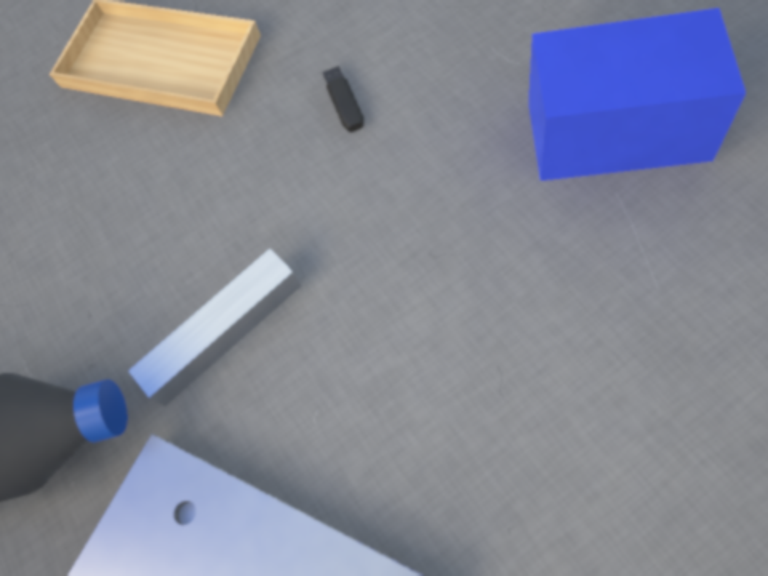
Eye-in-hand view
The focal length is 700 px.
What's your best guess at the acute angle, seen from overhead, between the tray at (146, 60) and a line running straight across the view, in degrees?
about 18 deg

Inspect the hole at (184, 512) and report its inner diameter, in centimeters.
about 1.2 centimeters

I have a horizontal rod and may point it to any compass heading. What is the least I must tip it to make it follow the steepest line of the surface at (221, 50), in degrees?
about 0 deg

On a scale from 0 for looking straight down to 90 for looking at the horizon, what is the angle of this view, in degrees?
about 25 deg

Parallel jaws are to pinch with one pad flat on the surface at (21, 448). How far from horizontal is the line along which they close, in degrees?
about 41 deg

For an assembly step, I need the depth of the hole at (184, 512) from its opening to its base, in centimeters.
about 0.7 centimeters

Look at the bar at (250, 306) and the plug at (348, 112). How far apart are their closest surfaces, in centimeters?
about 9.8 centimeters

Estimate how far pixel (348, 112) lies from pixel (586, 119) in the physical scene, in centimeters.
about 15.5 centimeters

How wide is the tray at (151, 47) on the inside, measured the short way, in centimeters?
about 6.7 centimeters

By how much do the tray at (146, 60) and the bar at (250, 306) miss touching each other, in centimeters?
about 12.4 centimeters

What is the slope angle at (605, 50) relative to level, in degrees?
about 0 deg

